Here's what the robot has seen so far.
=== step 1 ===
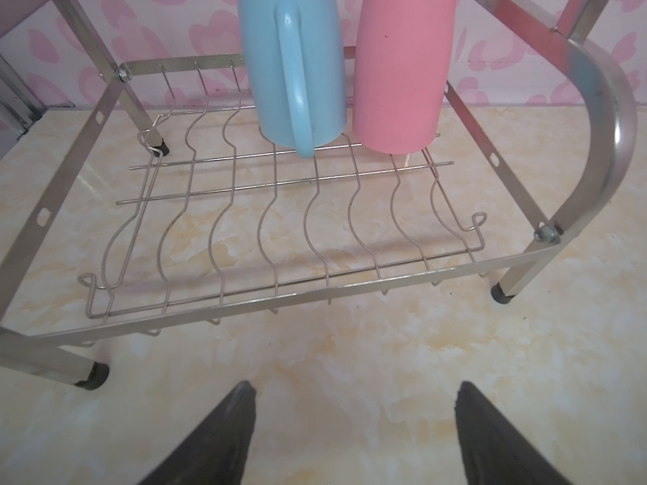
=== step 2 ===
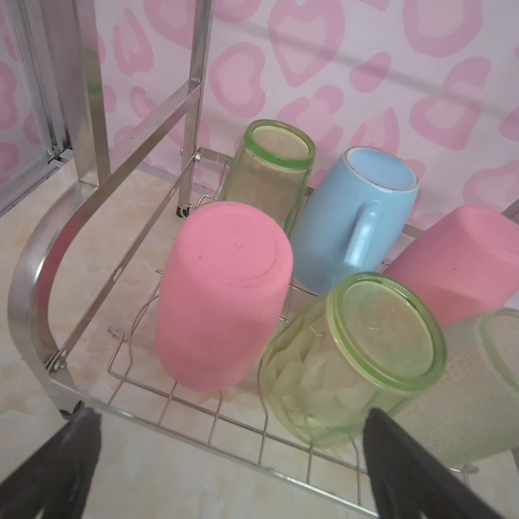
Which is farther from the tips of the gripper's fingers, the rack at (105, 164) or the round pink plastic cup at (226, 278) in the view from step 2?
The rack
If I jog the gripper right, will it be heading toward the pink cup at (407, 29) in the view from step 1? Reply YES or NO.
YES
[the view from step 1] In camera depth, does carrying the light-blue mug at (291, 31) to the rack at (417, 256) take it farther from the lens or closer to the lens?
Farther
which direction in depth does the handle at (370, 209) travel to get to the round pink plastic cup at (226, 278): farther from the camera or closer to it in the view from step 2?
Closer
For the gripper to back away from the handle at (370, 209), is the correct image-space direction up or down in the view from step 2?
Down
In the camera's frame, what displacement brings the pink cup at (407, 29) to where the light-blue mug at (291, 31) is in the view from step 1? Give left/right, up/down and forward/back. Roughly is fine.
Left: 7 cm / down: 1 cm / back: 1 cm
